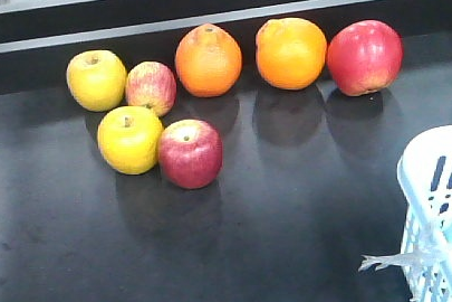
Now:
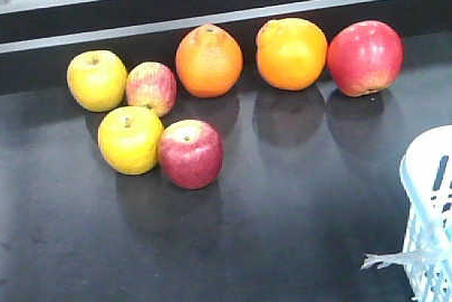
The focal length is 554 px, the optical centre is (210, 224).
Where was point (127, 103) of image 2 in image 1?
[127, 103]
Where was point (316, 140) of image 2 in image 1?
[315, 140]
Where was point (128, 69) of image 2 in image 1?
[128, 69]
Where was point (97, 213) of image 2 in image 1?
[97, 212]
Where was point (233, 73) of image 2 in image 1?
[233, 72]
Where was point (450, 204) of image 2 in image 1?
[447, 204]
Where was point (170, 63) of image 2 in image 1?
[169, 62]
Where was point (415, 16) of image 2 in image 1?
[415, 15]
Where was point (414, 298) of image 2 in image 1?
[412, 299]
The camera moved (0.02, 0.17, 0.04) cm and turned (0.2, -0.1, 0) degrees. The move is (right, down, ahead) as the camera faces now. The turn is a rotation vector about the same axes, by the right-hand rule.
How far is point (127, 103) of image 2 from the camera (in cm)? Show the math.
Match in image 1: (127, 103)
Lens distortion: small
Corrected for the turn = (127, 103) rotated by (-0.2, 0.1, 0) degrees = (128, 105)
Parallax in y = 105 - 103 = 2 px, too small to triangulate
Estimated depth ≈ 72.6 cm
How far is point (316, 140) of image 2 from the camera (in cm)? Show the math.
Match in image 1: (315, 140)
Lens distortion: small
Corrected for the turn = (315, 140) rotated by (-0.2, 0.1, 0) degrees = (316, 142)
Parallax in y = 142 - 140 = 2 px, too small to triangulate
Estimated depth ≈ 68.9 cm
